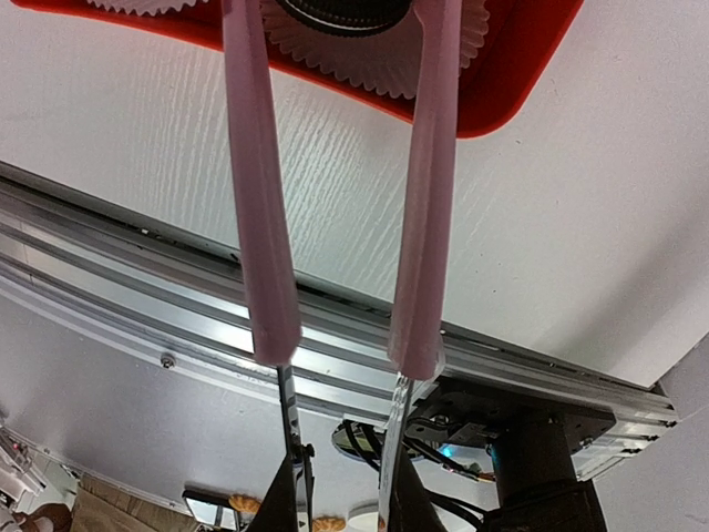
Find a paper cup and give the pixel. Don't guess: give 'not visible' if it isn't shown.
(378, 60)
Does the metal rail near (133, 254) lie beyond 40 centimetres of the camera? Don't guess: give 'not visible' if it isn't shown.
No
